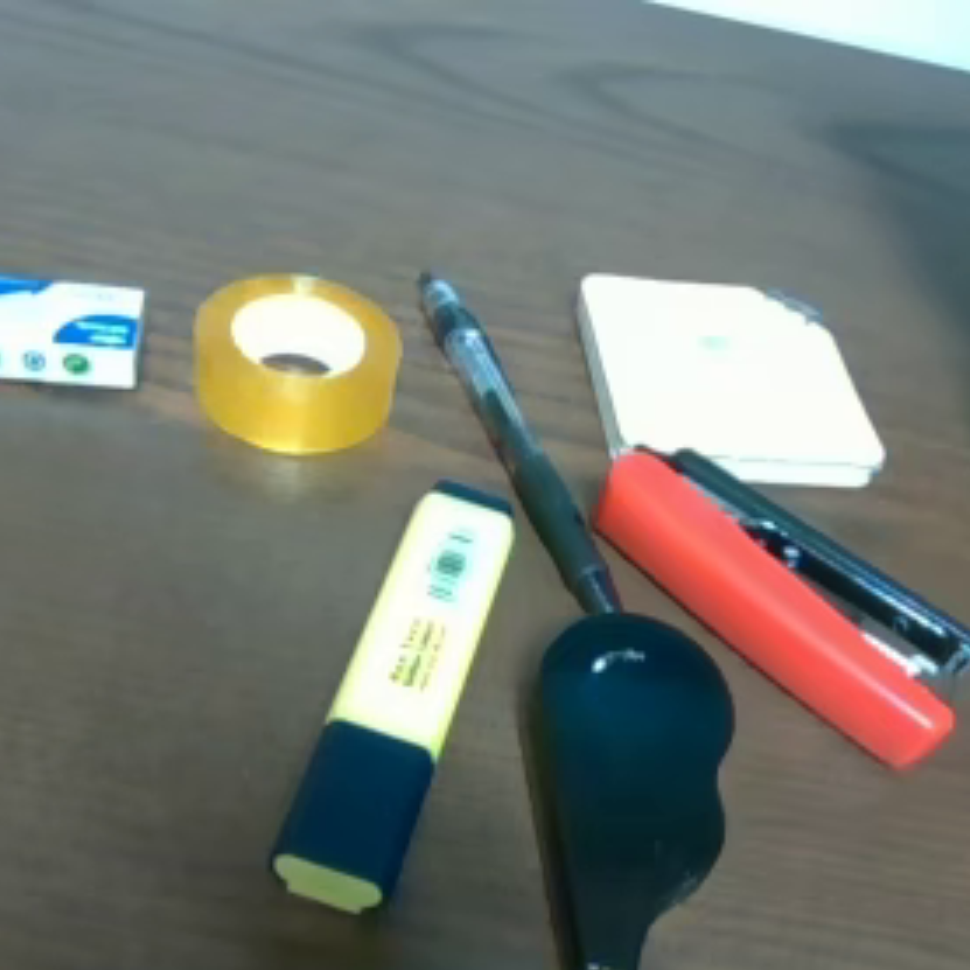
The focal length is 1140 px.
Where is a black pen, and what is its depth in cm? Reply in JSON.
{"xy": [551, 509], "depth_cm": 29.5}
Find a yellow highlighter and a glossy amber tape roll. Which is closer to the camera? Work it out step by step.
Yellow highlighter: pixel (348, 828), depth: about 21.9 cm
Glossy amber tape roll: pixel (295, 337), depth: about 31.1 cm
Compare the depths: 21.9 < 31.1
Closer: yellow highlighter
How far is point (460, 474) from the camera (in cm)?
30.9
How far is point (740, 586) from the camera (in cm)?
27.5
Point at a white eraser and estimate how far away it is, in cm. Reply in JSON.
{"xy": [15, 327], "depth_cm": 29.3}
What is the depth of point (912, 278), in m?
0.419
